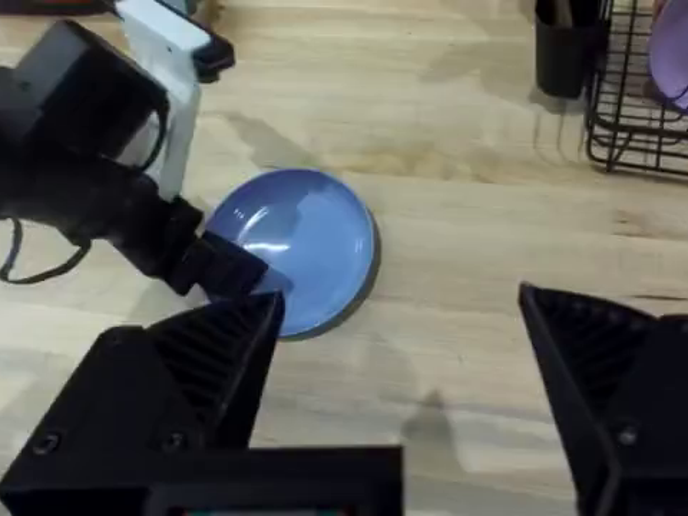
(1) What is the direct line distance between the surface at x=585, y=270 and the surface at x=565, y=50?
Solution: 200 mm
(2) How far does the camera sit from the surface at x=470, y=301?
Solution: 487 mm
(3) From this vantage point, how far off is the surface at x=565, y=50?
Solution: 445 mm
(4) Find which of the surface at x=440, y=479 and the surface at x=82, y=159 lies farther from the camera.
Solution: the surface at x=440, y=479
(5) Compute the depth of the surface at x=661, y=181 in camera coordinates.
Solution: 488 mm
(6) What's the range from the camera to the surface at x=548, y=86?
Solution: 502 mm
